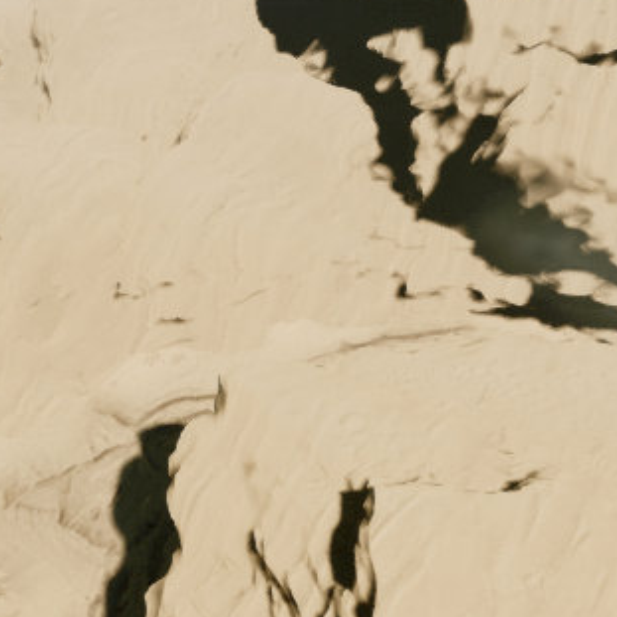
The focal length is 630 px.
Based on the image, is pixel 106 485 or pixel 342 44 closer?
pixel 106 485

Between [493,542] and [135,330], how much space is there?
2809cm

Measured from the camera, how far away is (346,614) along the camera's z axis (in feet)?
61.6

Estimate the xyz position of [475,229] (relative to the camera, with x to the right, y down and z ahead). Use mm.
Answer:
(10879, -5716, 44712)

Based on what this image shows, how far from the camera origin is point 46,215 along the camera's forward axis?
3825 centimetres

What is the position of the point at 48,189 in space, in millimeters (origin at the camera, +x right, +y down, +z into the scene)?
(-17148, -7779, 39037)

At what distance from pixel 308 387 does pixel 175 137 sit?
31656mm

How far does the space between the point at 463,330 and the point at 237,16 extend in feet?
109

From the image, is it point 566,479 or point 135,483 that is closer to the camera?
point 566,479

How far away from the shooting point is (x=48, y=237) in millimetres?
37966

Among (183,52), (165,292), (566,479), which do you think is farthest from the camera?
(183,52)

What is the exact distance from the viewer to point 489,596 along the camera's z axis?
18500mm

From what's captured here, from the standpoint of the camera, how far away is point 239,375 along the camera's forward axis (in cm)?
2430

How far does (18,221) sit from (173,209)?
9.96 metres

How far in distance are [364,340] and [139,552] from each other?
63.9ft

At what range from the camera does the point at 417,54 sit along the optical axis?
43.9 metres

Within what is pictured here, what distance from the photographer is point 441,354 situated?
110 feet

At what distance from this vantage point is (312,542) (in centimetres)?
2070

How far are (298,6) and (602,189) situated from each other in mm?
30656

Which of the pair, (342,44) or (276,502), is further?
(342,44)

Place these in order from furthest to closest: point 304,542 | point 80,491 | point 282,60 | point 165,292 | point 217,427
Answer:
point 282,60 → point 165,292 → point 80,491 → point 217,427 → point 304,542

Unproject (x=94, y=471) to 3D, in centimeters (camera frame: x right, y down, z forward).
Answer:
(-1189, 863, 3536)

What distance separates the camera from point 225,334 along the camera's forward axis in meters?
43.1
